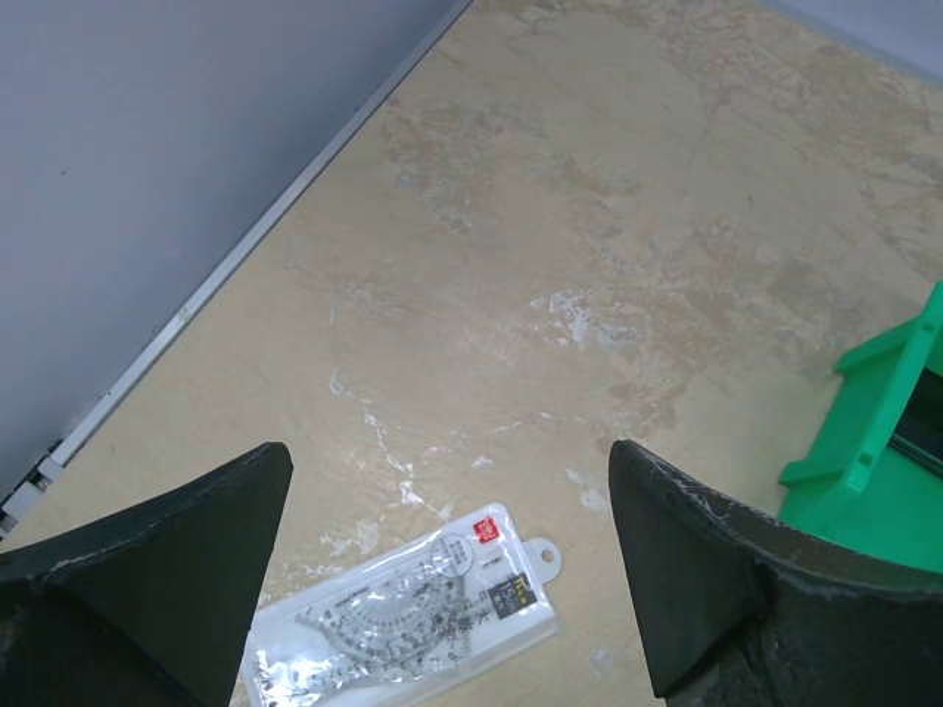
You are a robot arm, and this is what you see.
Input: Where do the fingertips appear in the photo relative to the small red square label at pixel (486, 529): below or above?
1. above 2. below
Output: 1.
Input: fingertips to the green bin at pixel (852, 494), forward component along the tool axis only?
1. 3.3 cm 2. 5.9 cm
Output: 2.
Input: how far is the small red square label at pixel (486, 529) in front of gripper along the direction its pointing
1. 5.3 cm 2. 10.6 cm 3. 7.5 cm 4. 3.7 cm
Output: 3.
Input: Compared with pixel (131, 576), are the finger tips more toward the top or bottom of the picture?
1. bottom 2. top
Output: 2.
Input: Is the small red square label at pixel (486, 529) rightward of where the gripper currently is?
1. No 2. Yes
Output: 2.
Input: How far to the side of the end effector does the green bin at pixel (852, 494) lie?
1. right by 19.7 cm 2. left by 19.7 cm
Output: 1.
